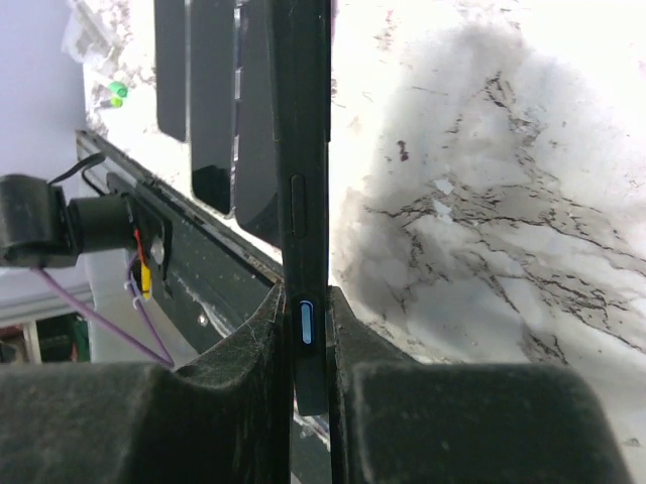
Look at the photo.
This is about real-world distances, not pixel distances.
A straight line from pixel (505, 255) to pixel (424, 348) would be 6.1 cm long.
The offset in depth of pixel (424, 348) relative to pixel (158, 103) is -17.1 cm.
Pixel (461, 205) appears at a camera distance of 16.0 cm.
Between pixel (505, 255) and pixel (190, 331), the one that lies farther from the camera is pixel (190, 331).
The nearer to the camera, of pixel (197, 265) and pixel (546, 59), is pixel (546, 59).
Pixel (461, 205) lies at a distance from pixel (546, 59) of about 5.8 cm.
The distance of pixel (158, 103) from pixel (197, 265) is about 15.2 cm.
